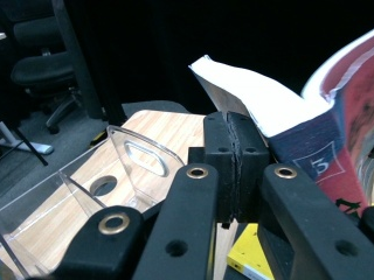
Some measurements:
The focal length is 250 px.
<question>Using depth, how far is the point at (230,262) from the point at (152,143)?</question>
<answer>roughly 15.5 centimeters</answer>
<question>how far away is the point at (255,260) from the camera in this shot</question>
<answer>Depth: 25.4 centimeters.</answer>
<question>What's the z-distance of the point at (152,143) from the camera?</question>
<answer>Roughly 29.6 centimeters.</answer>
